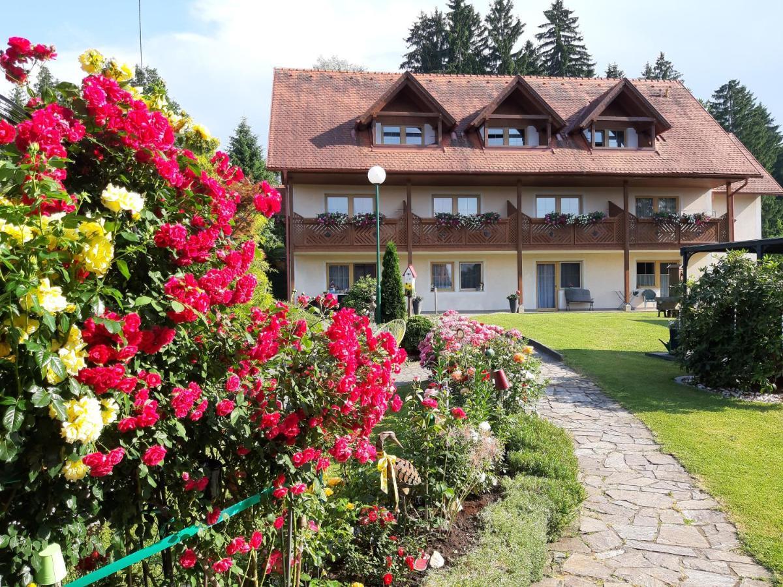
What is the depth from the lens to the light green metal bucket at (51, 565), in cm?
138.9
